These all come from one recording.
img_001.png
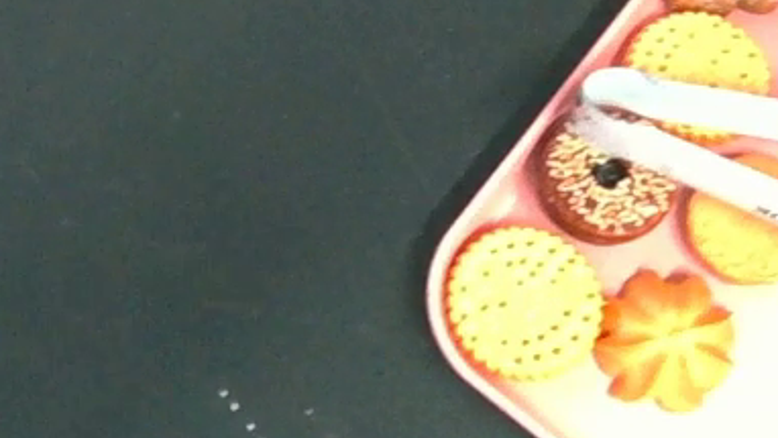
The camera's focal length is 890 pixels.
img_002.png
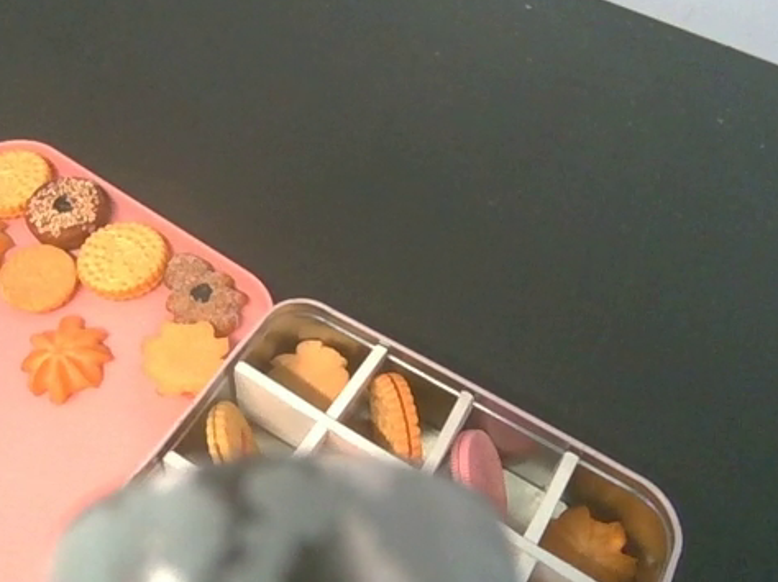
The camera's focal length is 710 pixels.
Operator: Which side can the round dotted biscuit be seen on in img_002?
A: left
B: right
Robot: A: left
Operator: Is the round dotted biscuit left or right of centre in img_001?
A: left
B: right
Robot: B: right
